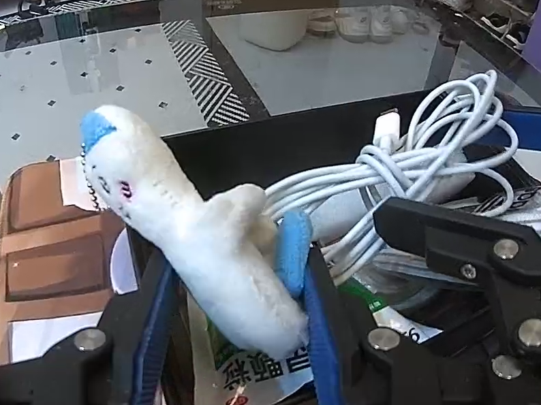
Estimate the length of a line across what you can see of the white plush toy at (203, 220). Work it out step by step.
Real size ≈ 2.8 cm
Edge pixels: (166, 257), (242, 184)
Size in the image = √((242 - 166)² + (257 - 184)²) = 105 px
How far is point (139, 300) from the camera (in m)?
0.090
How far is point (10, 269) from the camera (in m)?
0.201
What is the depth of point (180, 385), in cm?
10.6
